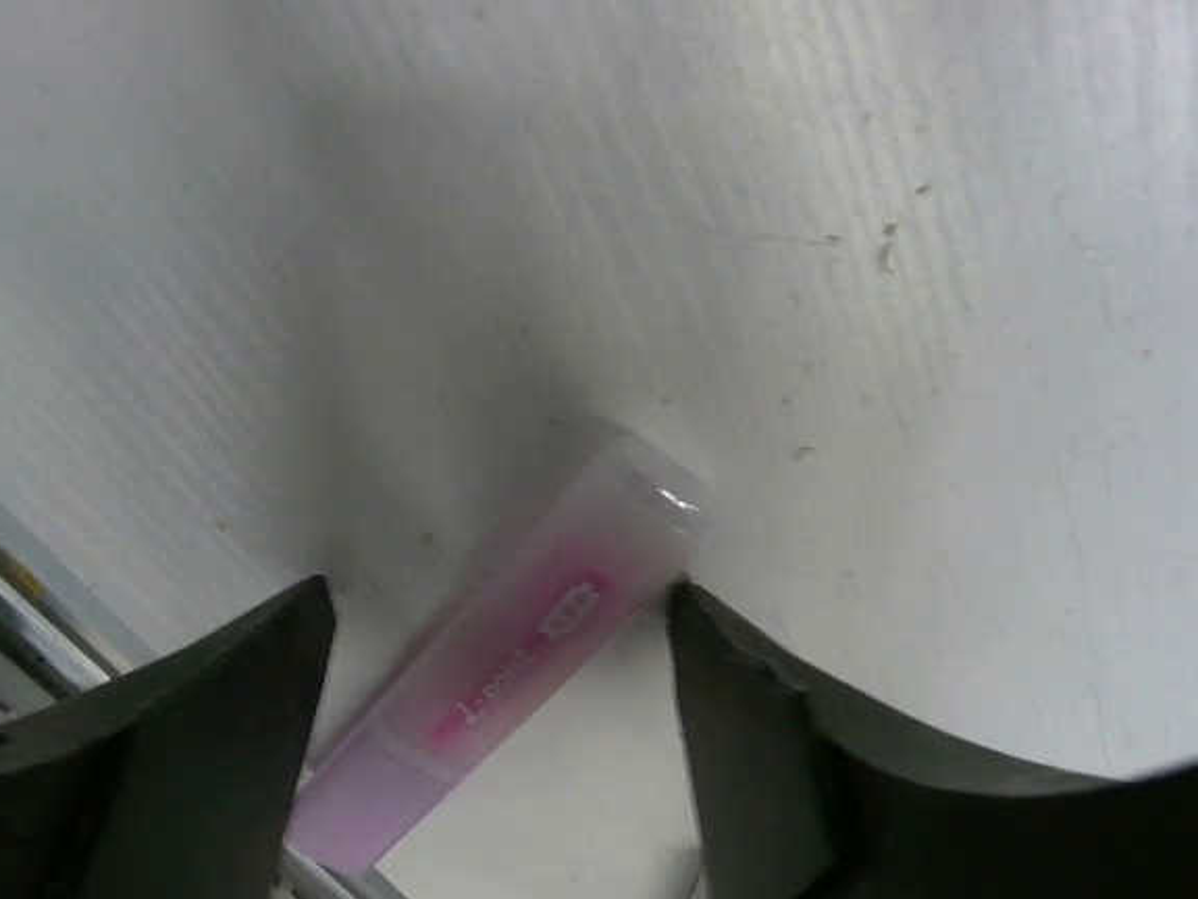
### Before I do anything, I need to know how wide the pink tube at pixel 491,677 is. In cm, please.
2.4

### Can you tell how far the pink tube at pixel 491,677 is from the camera? In cm, please.
14.7

